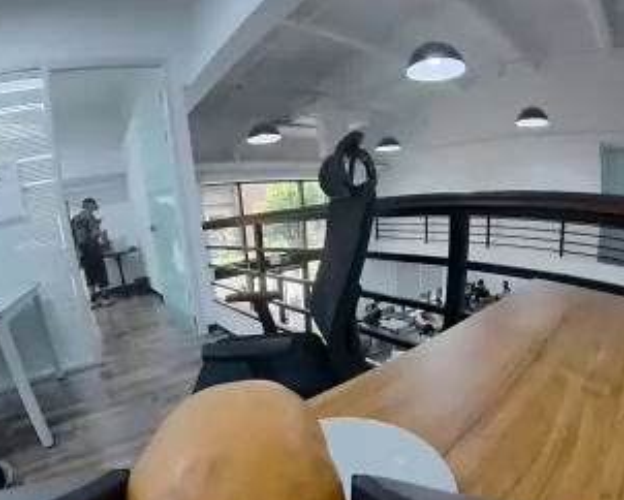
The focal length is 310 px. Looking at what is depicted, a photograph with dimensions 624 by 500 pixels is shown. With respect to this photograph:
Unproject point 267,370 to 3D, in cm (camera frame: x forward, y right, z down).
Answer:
(80.7, -11.5, 33.0)

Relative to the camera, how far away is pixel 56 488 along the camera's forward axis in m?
0.042

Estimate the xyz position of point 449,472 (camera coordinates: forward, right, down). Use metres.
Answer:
(0.192, 0.110, 0.155)

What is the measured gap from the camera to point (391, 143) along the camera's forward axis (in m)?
6.273

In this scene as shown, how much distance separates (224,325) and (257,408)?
2.761 meters

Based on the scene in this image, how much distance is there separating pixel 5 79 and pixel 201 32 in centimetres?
152.6

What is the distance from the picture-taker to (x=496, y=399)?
301 mm

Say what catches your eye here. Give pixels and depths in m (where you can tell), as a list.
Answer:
- plate (399, 455): 0.217 m
- black railing (565, 244)

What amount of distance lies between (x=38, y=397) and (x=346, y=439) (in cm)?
232.3

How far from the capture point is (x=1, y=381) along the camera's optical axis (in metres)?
1.425

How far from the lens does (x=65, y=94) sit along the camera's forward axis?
2144mm

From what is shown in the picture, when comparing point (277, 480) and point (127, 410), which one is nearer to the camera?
point (277, 480)

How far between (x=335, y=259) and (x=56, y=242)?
2.065 metres

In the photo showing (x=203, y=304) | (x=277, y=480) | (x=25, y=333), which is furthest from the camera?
(x=203, y=304)

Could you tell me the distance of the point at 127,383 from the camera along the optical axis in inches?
65.87

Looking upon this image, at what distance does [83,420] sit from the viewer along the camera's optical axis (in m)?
1.243

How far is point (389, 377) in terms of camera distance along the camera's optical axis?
36.4 cm

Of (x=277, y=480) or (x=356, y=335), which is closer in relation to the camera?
(x=277, y=480)
